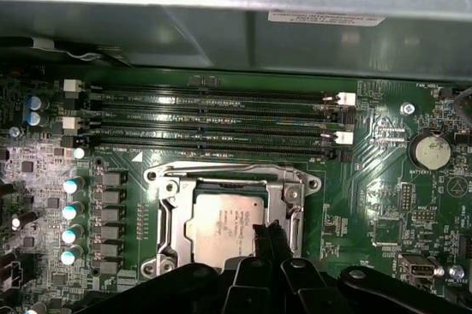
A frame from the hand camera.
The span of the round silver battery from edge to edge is 2 cm.
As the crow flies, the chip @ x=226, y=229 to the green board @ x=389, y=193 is 10 cm.
